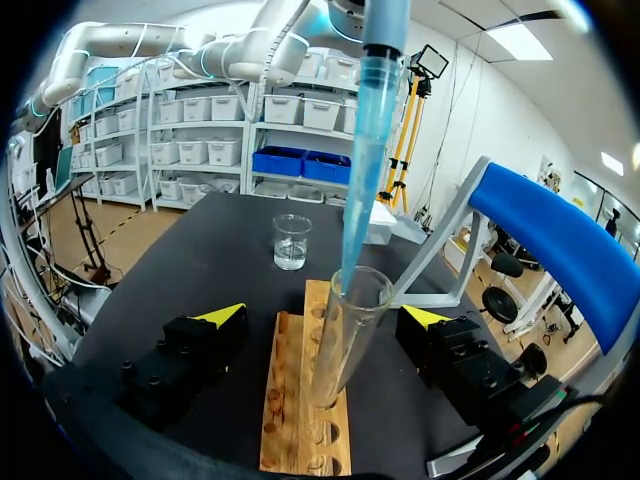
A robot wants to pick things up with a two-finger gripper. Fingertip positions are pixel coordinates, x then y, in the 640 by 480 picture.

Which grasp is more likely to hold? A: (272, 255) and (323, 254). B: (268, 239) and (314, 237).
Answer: B

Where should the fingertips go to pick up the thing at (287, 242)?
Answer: [[266, 235], [315, 240]]

